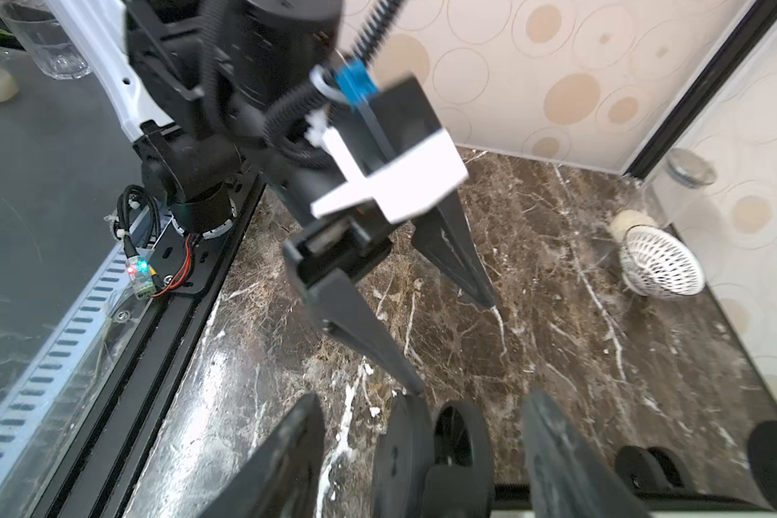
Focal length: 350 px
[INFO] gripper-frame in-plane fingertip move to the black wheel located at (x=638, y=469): Right: 20.7 cm; down: 26.9 cm.
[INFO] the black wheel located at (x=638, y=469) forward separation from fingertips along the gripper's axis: 13.4 cm.
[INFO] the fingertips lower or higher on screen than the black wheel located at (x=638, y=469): Higher.
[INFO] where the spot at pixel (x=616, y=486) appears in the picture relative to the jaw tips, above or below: Below.
